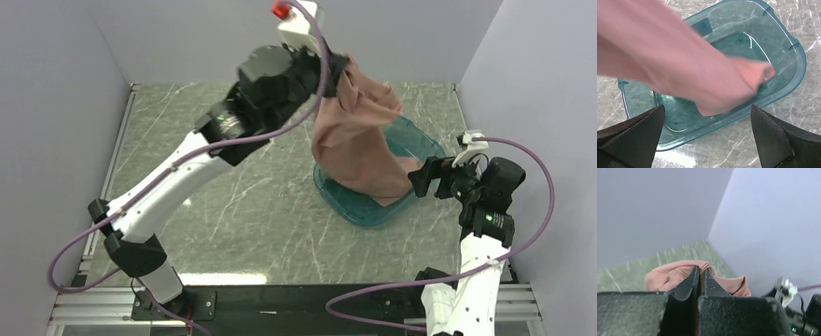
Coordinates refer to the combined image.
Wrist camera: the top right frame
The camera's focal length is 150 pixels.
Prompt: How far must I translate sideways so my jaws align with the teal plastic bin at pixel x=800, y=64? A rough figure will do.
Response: Right: 6in.

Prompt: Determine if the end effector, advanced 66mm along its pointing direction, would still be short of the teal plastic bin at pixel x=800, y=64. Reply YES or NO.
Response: YES.

